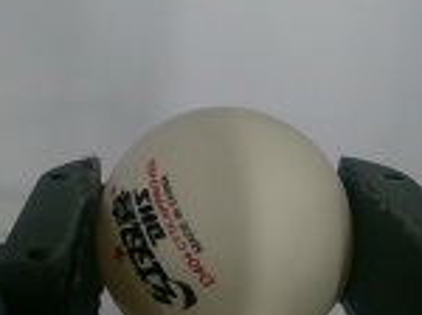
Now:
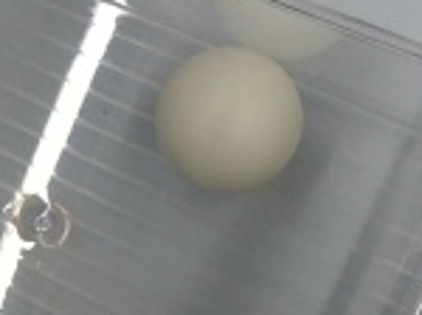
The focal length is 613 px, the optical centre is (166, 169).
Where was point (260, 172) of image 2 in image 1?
hidden
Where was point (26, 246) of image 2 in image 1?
out of view
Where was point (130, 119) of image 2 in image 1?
hidden
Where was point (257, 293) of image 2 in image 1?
out of view
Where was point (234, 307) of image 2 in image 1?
out of view
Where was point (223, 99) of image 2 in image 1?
hidden
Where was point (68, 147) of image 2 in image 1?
hidden
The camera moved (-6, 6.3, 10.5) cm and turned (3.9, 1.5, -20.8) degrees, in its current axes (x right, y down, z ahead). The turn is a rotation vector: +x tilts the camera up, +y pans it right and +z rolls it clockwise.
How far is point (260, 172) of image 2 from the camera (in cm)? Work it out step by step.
In image 1: hidden, so can't triangulate
Depth by eye: about 17.3 cm
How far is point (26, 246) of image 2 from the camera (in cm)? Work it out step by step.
In image 1: out of view, so can't triangulate
Depth by eye: about 22.0 cm
